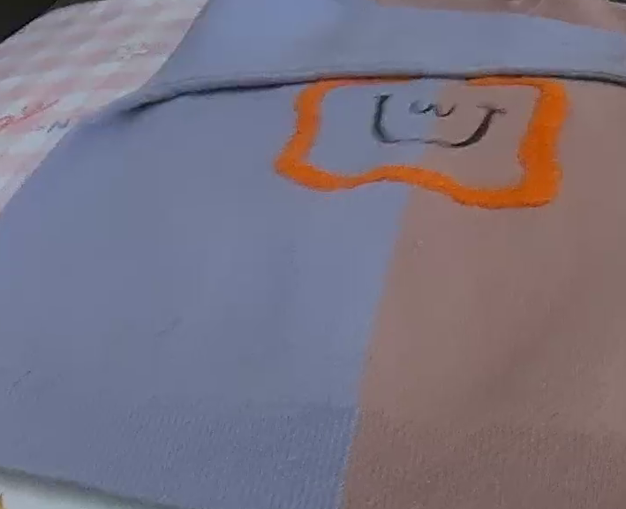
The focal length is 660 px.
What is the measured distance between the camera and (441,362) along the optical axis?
0.21 m

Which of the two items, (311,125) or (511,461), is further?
(311,125)

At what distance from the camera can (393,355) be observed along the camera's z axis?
0.698ft

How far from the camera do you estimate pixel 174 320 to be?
0.795ft

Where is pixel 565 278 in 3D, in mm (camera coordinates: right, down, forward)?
(93, 7, 233)

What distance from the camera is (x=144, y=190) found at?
0.31 m

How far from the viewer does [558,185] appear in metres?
0.28

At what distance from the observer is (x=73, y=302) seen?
257 millimetres

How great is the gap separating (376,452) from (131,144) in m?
0.23

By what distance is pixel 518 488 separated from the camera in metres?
0.17

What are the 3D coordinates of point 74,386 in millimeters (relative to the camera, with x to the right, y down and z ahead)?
(-86, 44, 223)

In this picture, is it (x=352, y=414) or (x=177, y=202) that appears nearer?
(x=352, y=414)

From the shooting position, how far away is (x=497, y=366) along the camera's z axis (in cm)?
20.4

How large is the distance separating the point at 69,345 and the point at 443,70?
0.832ft

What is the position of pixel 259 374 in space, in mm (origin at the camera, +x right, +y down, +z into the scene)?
(-18, 39, 217)

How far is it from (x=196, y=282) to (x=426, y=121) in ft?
0.49

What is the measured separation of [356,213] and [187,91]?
170 millimetres

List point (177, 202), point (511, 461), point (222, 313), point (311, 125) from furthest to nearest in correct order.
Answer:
1. point (311, 125)
2. point (177, 202)
3. point (222, 313)
4. point (511, 461)

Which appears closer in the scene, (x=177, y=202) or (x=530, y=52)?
(x=177, y=202)

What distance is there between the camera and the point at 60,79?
0.48 meters

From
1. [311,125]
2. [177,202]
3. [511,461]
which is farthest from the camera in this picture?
[311,125]

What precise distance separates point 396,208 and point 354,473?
125 millimetres

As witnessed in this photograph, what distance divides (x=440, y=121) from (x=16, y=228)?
0.21 meters
